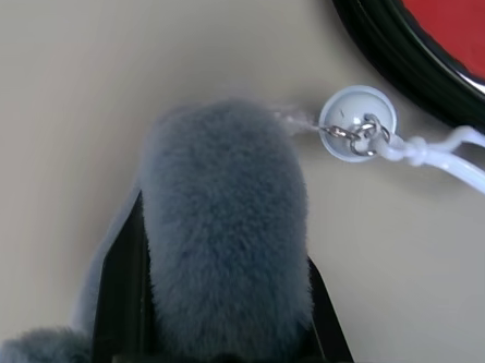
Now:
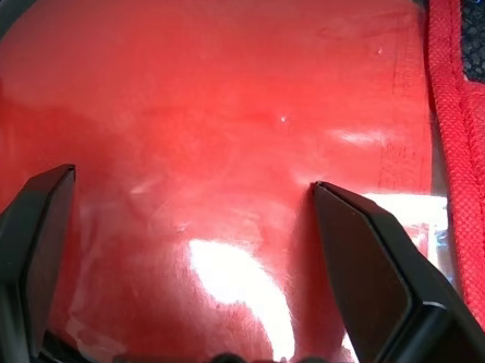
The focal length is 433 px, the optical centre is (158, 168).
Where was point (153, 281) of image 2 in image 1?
out of view
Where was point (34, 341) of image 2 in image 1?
on the gripper
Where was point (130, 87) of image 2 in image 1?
out of view
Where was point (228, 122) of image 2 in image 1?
out of view
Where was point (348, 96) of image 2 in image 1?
out of view
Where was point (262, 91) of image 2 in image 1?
out of view
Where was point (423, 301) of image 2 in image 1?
on the gripper
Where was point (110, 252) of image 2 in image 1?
out of view
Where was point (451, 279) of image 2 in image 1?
out of view
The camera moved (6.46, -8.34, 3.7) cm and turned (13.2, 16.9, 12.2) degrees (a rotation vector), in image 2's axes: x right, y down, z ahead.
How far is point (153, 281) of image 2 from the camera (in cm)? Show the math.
Match in image 1: out of view, so can't triangulate
Estimated depth ≈ 11.8 cm
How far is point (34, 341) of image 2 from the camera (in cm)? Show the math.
Match in image 1: it moves with the camera, so can't triangulate
Estimated depth ≈ 8.6 cm
